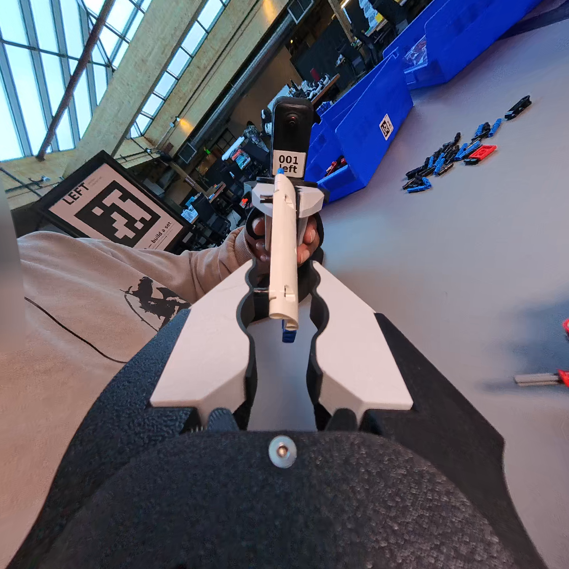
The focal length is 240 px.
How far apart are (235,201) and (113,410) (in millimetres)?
5076

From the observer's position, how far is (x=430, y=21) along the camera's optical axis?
1.264ft

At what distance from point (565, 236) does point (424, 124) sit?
1.137 ft

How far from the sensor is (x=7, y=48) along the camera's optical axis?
3.663m

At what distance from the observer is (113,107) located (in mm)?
4278

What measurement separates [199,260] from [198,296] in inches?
2.65

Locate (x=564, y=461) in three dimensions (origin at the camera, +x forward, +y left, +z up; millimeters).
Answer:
(97, -114, -72)

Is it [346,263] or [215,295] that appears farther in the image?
[346,263]

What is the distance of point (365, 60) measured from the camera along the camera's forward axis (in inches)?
163.70

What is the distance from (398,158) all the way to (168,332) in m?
0.439

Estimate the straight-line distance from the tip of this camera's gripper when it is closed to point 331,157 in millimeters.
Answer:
567

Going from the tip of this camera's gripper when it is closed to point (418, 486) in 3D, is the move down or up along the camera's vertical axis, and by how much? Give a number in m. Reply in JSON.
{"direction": "down", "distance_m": 0.052}

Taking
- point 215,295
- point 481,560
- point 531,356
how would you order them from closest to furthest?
1. point 481,560
2. point 215,295
3. point 531,356

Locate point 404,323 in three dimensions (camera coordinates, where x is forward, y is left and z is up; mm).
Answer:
(189, -95, -31)

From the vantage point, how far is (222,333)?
0.274ft

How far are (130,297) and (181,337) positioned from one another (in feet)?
1.005

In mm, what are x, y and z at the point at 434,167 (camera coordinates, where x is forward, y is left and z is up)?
(289, -181, 142)

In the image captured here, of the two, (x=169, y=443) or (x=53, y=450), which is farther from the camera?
(x=53, y=450)

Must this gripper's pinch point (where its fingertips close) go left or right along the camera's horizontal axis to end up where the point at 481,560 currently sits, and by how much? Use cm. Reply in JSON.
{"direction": "right", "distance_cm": 3.1}

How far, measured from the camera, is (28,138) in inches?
174.09

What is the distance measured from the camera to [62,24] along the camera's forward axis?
4.093 m

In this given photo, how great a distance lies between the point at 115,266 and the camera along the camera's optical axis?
0.352 metres

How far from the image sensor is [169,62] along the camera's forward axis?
13.170 feet

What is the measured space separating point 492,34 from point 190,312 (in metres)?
0.659

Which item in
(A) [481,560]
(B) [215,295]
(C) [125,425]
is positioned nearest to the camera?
(A) [481,560]

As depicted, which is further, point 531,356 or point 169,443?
point 531,356

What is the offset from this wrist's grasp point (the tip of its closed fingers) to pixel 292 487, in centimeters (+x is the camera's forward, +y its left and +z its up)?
(-10.8, -0.1, -5.2)
